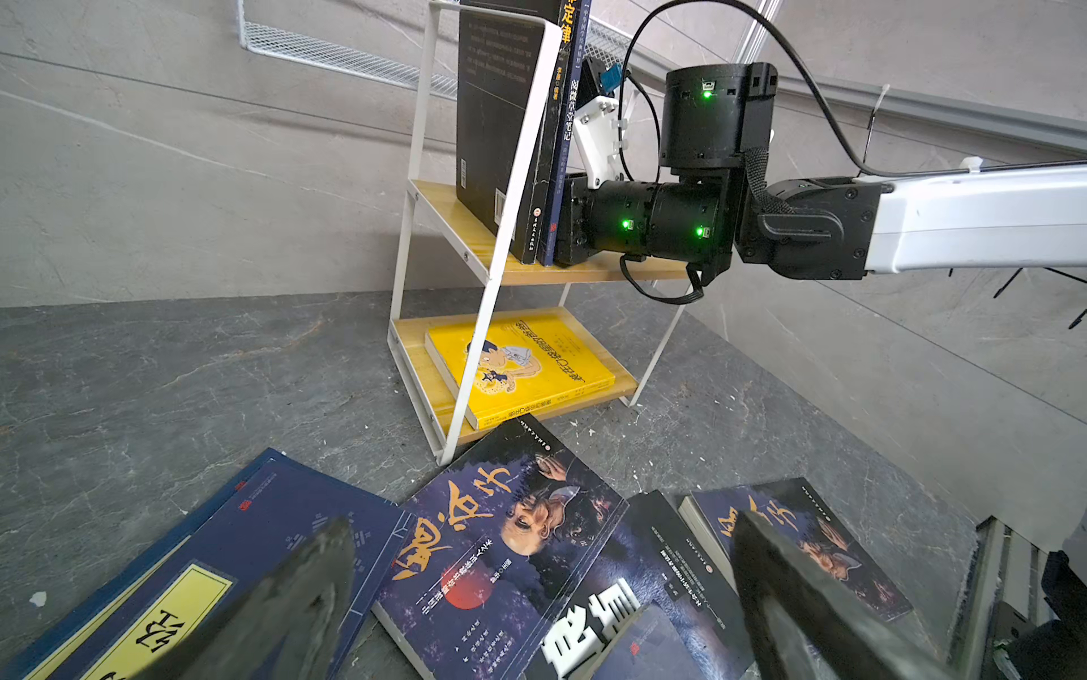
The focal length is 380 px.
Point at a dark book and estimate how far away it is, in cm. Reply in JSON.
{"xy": [518, 515], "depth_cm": 33.7}
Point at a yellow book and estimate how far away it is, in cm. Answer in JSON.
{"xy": [538, 369], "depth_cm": 47.3}
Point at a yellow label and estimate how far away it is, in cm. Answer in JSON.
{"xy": [183, 605], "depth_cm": 23.5}
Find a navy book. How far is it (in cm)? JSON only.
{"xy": [289, 499], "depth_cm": 29.5}
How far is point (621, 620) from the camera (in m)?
0.30
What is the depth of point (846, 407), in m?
0.74
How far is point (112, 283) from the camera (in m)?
0.43
